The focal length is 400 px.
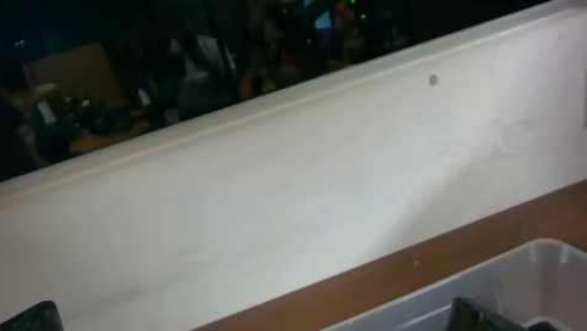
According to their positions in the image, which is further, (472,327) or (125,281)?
(125,281)

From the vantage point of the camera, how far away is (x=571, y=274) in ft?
1.822

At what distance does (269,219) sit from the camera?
2.446 ft

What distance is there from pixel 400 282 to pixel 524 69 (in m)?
0.480

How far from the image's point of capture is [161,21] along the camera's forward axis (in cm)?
61.7

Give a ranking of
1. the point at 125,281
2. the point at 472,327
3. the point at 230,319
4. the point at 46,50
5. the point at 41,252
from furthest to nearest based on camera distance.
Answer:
the point at 230,319, the point at 125,281, the point at 41,252, the point at 46,50, the point at 472,327

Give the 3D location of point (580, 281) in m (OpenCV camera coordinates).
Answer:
(0.376, 0.154, 0.544)

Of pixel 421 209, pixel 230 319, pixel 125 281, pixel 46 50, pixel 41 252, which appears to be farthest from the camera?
pixel 421 209

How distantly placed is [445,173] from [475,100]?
152 millimetres

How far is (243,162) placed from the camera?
69.9 centimetres

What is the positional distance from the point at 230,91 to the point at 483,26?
18.95 inches

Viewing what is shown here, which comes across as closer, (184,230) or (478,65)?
(184,230)

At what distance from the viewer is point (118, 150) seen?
634 millimetres

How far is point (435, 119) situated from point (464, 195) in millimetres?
190

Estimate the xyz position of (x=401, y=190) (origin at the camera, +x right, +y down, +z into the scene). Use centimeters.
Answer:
(21.5, 5.1, 81.4)

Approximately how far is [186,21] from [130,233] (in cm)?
37.3

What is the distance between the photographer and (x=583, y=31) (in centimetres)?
82.9

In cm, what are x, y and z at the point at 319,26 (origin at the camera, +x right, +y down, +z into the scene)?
(4.2, -23.8, 69.1)

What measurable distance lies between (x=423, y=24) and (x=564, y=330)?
21.06 inches

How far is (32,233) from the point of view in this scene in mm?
624

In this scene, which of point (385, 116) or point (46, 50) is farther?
point (385, 116)

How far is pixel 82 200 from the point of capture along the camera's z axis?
63.4 centimetres

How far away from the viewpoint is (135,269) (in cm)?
69.5
